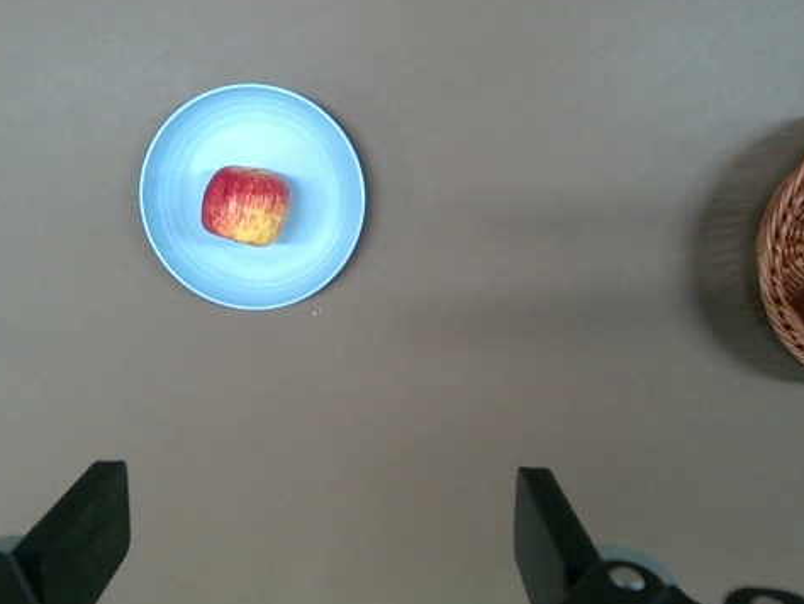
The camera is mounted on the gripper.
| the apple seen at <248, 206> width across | 69 millimeters |
